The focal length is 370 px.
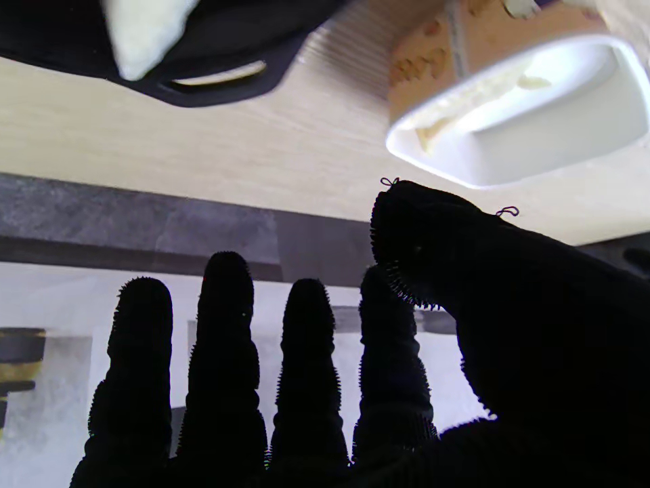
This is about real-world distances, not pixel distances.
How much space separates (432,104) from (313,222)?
32.1 centimetres

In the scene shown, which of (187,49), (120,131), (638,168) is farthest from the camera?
(638,168)

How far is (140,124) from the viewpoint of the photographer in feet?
0.887

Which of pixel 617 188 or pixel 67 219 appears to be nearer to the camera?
pixel 67 219

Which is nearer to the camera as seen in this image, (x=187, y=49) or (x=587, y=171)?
(x=187, y=49)

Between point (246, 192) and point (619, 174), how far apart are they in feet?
1.494

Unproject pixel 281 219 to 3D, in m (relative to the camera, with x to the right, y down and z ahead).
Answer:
(-0.056, -0.031, 0.472)

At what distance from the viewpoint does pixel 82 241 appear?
330mm

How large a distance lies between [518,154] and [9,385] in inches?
17.19

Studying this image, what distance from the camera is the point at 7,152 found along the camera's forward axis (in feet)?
0.938

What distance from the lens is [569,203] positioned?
575 mm

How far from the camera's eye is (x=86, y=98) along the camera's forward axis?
23.6 centimetres

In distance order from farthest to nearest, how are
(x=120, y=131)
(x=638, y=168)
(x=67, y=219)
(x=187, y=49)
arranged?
(x=638, y=168)
(x=67, y=219)
(x=120, y=131)
(x=187, y=49)

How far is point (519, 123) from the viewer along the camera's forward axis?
0.302 m

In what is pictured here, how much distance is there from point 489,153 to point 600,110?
0.077m

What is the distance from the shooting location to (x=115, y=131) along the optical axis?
275 mm

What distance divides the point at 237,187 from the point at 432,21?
258 millimetres

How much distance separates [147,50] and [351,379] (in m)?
0.394

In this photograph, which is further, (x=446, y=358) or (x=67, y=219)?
(x=446, y=358)

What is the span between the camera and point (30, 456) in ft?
0.853

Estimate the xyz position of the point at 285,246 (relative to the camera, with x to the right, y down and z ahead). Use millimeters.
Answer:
(-50, 3, 459)

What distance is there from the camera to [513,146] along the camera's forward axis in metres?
0.310

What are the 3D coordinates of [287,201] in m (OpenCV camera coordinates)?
(-0.047, -0.052, 0.457)
